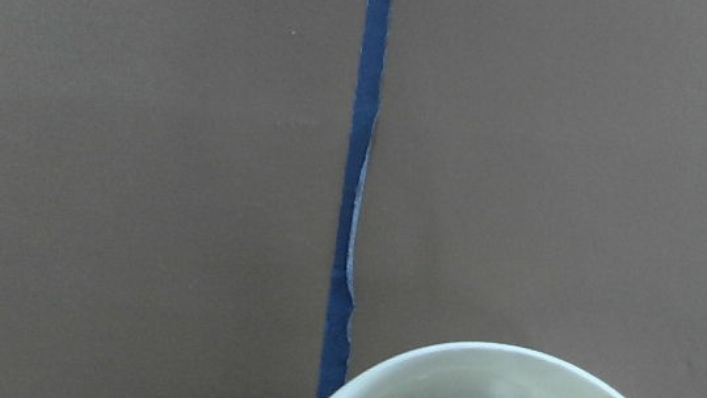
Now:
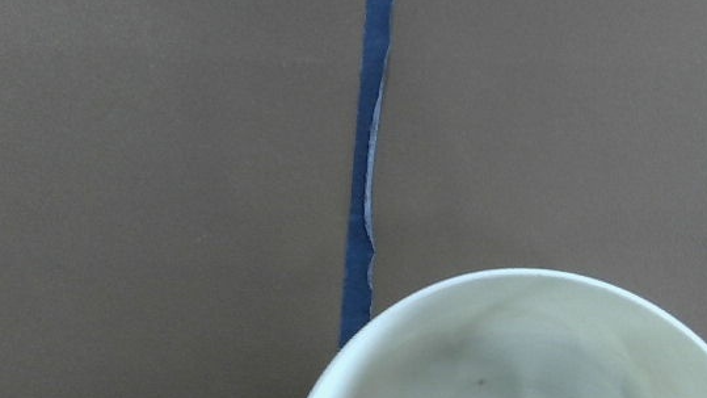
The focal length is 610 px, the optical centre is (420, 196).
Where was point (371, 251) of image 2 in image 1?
[351, 306]
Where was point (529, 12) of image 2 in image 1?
[510, 88]
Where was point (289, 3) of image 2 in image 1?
[287, 65]
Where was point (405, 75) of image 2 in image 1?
[392, 140]
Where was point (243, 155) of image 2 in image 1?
[235, 208]
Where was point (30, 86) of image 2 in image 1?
[37, 129]
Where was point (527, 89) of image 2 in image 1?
[505, 161]
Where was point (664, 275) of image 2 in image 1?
[622, 343]
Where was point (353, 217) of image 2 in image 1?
[336, 272]
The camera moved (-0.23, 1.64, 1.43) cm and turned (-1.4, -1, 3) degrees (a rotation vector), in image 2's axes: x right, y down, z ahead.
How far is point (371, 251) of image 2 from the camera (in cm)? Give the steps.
Same point in image 1: (351, 306)
Lens distortion: small
Corrected for the turn = (351, 306) rotated by (1.4, 1, -3) degrees = (367, 294)
Disparity in y = 294 - 251 = 43 px
Pixels from centre = 294 - 196 = 98 px
Depth = (focal length * move down - pixels from centre * move ahead) / disparity = (610 * 1.64 - 98 * 1.43) / 43 = (1000.4 - 140.14) / 43 = 860.26 / 43 = 20.0 cm
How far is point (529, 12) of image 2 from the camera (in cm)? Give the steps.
Same point in image 1: (510, 88)
Lens distortion: small
Corrected for the turn = (510, 88) rotated by (1.4, 1, -3) degrees = (515, 67)
Disparity in y = 67 - 12 = 55 px
Pixels from centre = 67 - 196 = -129 px
Depth = (focal length * move down - pixels from centre * move ahead) / disparity = (610 * 1.64 - (-129) * 1.43) / 55 = (1000.4 - (-184.47)) / 55 = 1184.87 / 55 = 21.5 cm
